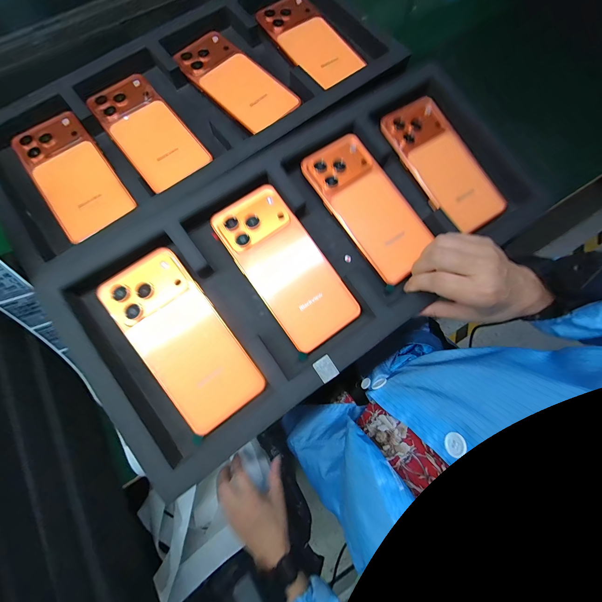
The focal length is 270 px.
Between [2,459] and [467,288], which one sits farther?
[2,459]

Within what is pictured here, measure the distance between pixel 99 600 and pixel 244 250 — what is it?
0.381m

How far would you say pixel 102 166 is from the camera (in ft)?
0.968

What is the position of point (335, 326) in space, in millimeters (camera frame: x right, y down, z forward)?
(34, 25, 263)

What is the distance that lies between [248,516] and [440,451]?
0.290 metres

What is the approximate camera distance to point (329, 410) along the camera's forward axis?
480 mm

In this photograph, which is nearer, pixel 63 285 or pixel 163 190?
pixel 63 285

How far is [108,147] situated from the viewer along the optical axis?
0.302 m

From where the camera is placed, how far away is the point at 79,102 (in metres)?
0.304

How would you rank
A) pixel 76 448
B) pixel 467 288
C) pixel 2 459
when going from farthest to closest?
pixel 76 448
pixel 2 459
pixel 467 288

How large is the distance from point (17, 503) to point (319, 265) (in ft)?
1.194

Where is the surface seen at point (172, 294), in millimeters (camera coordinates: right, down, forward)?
(-121, -6, 250)

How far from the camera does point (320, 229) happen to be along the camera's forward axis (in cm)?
28.6

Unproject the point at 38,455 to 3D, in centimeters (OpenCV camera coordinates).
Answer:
(-27.6, 16.3, 28.1)

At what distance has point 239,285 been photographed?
26.9 centimetres

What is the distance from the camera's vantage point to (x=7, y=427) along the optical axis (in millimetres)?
268

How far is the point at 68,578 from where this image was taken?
0.257 m

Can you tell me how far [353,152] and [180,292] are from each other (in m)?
0.235

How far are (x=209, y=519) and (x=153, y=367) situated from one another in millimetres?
447

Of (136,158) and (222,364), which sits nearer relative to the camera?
(222,364)

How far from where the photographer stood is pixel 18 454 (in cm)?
26.7

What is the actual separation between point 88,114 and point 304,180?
0.261 metres

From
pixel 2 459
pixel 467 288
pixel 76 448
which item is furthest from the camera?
pixel 76 448
